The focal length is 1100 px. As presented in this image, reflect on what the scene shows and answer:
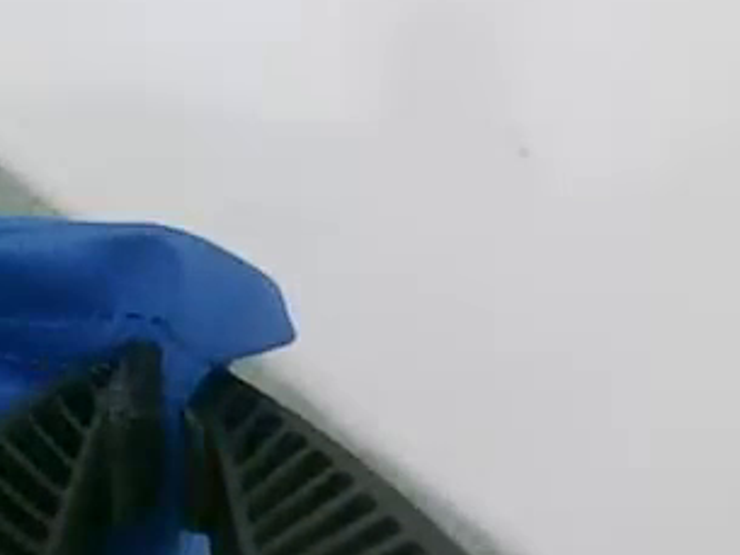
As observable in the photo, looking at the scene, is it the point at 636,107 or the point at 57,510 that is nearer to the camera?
the point at 57,510

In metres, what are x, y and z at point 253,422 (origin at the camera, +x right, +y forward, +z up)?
(-0.012, 0.118, -0.015)

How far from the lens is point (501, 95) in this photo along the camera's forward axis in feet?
1.02

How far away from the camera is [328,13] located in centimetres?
30.7

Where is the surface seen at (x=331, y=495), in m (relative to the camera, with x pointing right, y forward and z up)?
(-0.004, 0.108, -0.021)

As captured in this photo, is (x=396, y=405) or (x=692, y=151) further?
(x=396, y=405)

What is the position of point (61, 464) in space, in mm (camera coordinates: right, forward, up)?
(-31, 110, -19)

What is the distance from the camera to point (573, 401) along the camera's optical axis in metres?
0.39

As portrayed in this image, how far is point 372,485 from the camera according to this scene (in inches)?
4.23

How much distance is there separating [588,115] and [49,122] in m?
0.17

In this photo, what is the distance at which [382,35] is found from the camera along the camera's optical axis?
1.008 feet

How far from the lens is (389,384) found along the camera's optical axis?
1.301ft

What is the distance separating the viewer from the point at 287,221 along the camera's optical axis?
1.181ft

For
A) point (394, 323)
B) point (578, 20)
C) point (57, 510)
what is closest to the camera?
point (57, 510)

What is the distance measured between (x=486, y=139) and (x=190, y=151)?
0.308ft

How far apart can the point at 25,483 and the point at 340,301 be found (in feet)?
0.90

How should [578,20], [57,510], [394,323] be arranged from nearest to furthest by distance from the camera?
[57,510] → [578,20] → [394,323]

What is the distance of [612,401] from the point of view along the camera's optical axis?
382 millimetres

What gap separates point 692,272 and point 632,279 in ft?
0.06

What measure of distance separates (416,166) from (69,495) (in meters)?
0.24

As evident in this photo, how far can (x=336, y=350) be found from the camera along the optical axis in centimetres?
39.2

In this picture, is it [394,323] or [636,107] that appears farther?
[394,323]

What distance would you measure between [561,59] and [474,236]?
0.07m
